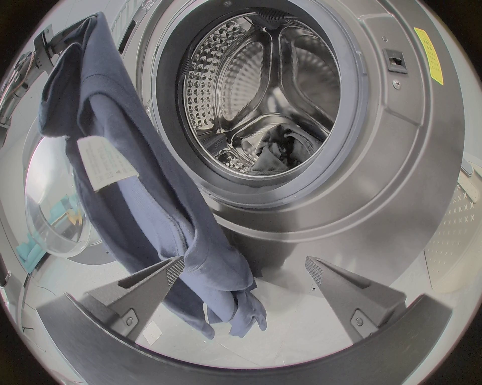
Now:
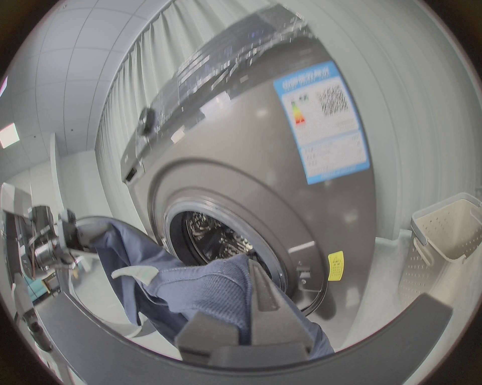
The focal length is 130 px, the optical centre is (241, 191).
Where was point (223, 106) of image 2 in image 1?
out of view
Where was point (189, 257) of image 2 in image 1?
[181, 135]
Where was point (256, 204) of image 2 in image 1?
out of view
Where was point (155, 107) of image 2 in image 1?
out of view
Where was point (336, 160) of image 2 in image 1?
out of view
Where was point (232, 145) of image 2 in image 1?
out of view
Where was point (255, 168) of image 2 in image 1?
out of view
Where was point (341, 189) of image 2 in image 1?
out of view
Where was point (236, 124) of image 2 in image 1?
out of view
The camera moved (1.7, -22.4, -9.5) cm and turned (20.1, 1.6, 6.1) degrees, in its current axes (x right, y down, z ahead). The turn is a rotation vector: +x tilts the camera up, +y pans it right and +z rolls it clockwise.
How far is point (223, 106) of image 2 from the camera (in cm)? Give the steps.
In image 1: out of view, so can't triangulate
Estimated depth ~ 13.9 cm
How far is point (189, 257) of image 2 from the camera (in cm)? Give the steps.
In image 1: (181, 135)
Lens distortion: too large to triangulate
Estimated depth ~ 37.3 cm
